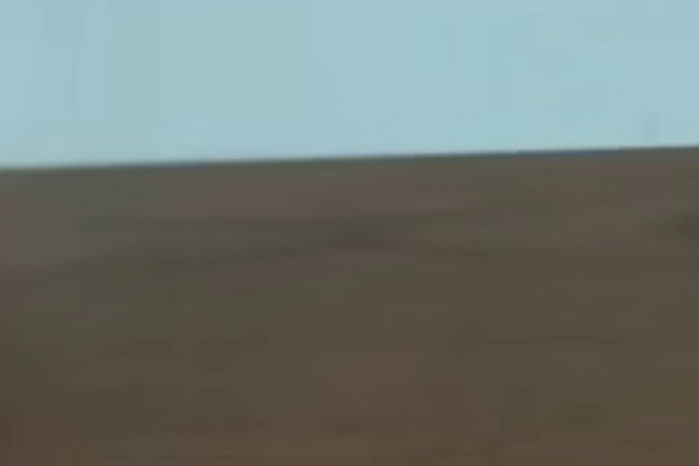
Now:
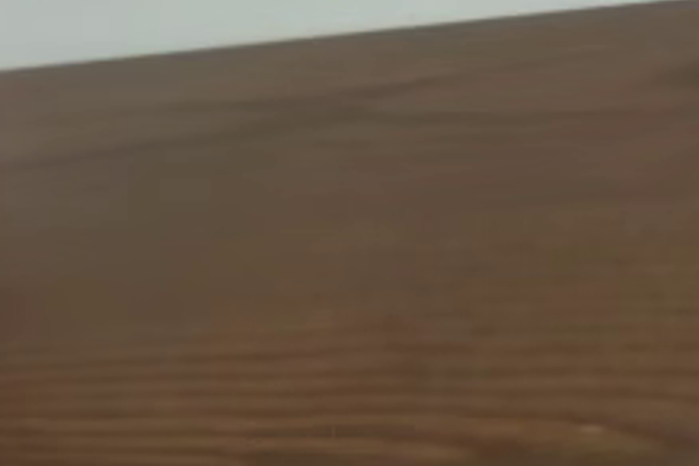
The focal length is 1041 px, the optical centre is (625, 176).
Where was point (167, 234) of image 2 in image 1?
[210, 352]
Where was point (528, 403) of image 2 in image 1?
out of view
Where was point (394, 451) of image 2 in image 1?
out of view
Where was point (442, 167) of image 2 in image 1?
[461, 303]
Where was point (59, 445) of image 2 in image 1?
out of view
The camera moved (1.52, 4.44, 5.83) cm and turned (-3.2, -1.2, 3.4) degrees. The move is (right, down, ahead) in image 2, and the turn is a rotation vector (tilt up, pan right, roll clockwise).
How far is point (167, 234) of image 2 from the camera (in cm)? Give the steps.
Match in image 1: (210, 352)
Lens distortion: small
Without the rotation = (210, 352) rotated by (3.2, 1.2, -3.4) degrees = (248, 315)
Shift in x = 248 - 167 = 81 px
Pixels from centre = 248 - 625 = -377 px
Depth = (focal length * move right - pixels from centre * move ahead) / shift = (1041 * 1.52 - (-377) * 5.83) / 81 = (1582.32 - (-2197.91)) / 81 = 3780.23 / 81 = 46.7 cm
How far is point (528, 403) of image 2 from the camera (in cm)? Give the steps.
Match in image 1: out of view, so can't triangulate
Depth by eye ≈ 34.7 cm
